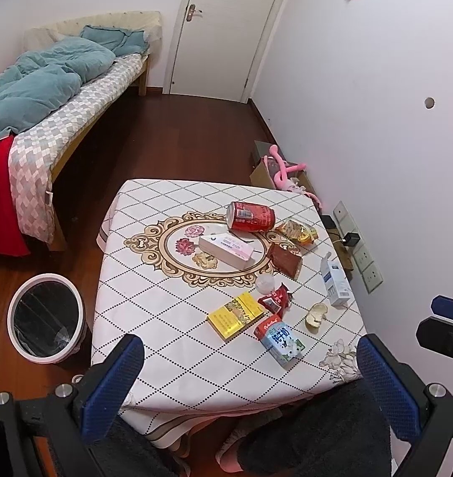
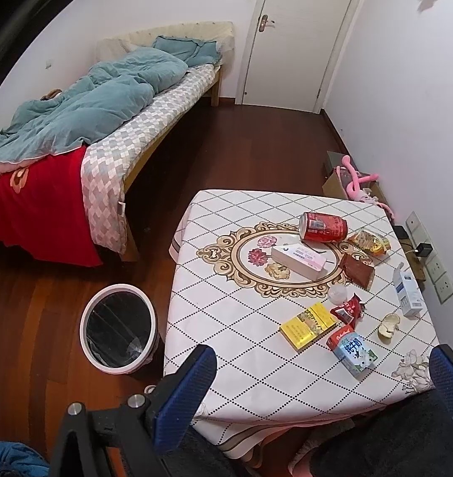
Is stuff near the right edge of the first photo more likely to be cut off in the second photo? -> yes
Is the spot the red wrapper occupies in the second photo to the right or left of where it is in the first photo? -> right
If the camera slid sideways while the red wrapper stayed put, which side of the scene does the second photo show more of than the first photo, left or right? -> left
